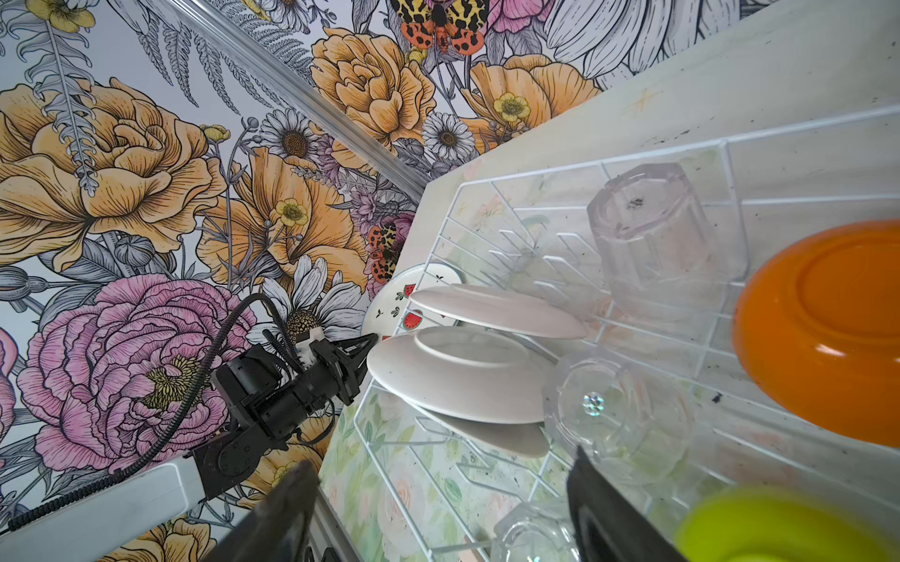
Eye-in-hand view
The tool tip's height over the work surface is 24.1 centimetres.
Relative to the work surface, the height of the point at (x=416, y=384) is 17.3 centimetres.
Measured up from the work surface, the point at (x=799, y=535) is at 7.0 centimetres.
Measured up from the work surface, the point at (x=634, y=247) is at 10.3 centimetres.
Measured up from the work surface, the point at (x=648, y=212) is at 11.2 centimetres.
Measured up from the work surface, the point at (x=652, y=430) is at 11.1 centimetres.
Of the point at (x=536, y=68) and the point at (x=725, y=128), the point at (x=536, y=68) is higher.
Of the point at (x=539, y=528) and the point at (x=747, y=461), the point at (x=539, y=528) is higher.
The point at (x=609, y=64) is 1.7 centimetres above the work surface.
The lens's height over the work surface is 31.1 centimetres.
